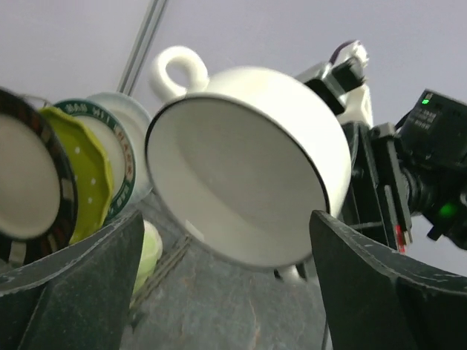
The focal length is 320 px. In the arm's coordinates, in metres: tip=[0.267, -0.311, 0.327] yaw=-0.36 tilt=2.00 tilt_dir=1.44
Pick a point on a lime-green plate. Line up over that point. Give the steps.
Lime-green plate: pixel (85, 151)
Spot straight below the gripper: below the picture
Offset right in the picture ≈ -0.146 m
Offset up in the picture ≈ 0.269 m
Picture right, in the arm's axes = (cos(yaw), sin(yaw)) = (cos(-0.36), sin(-0.36)) = (0.936, -0.352)
Picture up, in the arm's axes = (-sin(yaw), cos(yaw)) = (0.352, 0.936)
Move = offset right * picture right + offset up * picture up = -0.146 * (0.936, -0.352) + 0.269 * (0.352, 0.936) = (-0.042, 0.303) m
Target = tip + move = (0.267, -0.311) + (-0.042, 0.303) = (0.225, -0.008) m
Distance to move = sqrt((-0.042)^2 + 0.303^2) = 0.306 m
Lined up already (within 0.02 m)? 0.306 >= 0.02, so no
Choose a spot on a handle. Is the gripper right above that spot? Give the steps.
Handle: pixel (179, 55)
Spot straight below the gripper: below the picture
Offset right in the picture ≈ -0.052 m
Offset up in the picture ≈ 0.037 m
Picture right, in the arm's axes = (cos(yaw), sin(yaw)) = (cos(-0.36), sin(-0.36)) = (0.936, -0.352)
Picture up, in the arm's axes = (-sin(yaw), cos(yaw)) = (0.352, 0.936)
Move = offset right * picture right + offset up * picture up = -0.052 * (0.936, -0.352) + 0.037 * (0.352, 0.936) = (-0.036, 0.053) m
Target = tip + move = (0.267, -0.311) + (-0.036, 0.053) = (0.231, -0.258) m
Distance to move = sqrt((-0.036)^2 + 0.053^2) = 0.064 m
Lined up (within 0.02 m)? 0.064 >= 0.02, so no
